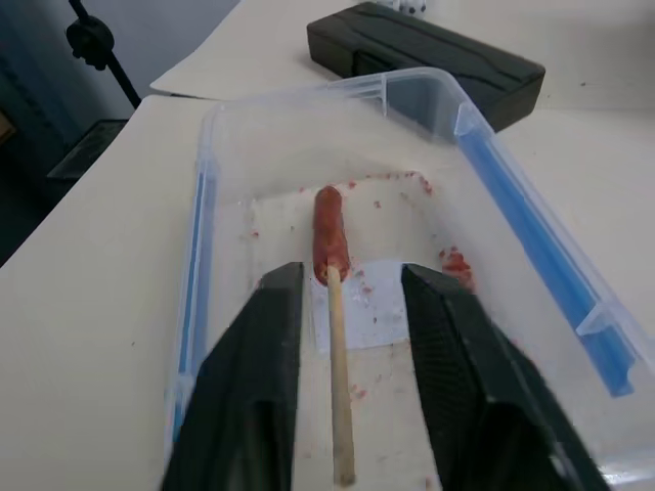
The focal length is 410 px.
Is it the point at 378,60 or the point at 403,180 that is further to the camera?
the point at 378,60

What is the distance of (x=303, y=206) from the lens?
0.272 meters

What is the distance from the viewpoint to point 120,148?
36.3cm

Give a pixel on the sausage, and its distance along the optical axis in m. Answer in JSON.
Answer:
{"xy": [330, 233], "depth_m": 0.189}

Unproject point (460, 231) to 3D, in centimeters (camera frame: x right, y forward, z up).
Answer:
(8.0, 24.0, 0.9)

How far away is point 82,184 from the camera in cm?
33.4

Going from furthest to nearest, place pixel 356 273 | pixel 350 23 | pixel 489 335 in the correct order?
pixel 350 23, pixel 356 273, pixel 489 335

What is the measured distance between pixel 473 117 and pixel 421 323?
6.67 inches

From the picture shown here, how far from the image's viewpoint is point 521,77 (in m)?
0.296

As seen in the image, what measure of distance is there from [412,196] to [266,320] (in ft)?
0.693

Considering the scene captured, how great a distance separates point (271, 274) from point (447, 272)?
15.7 centimetres

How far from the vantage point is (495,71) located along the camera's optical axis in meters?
0.312

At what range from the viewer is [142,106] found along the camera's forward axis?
409mm

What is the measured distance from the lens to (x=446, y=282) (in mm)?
79

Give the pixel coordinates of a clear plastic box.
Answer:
(409,98)

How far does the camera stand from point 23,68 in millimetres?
890

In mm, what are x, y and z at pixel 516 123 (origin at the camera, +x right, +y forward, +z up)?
(145, 304, 94)

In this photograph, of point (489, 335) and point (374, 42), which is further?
point (374, 42)

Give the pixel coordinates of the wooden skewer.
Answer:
(340, 380)

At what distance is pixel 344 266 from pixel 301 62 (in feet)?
1.068
